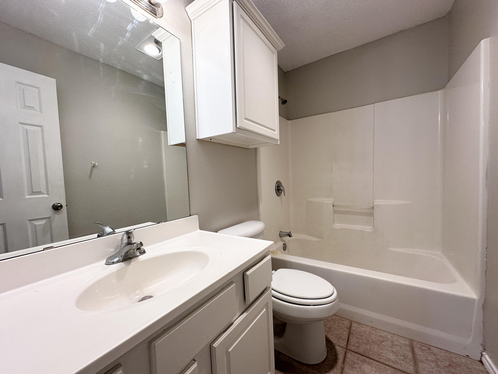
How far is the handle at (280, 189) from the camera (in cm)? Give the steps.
Endpoints: (277, 180), (279, 196)
True span ≈ 18.0 cm
Span in the image = √((279 - 277)² + (196 - 180)²) = 16 px
Focal length ≈ 200 px
Depth = focal length × true span / span in the image = 200 × 18.0 / 16 = 225.0 cm
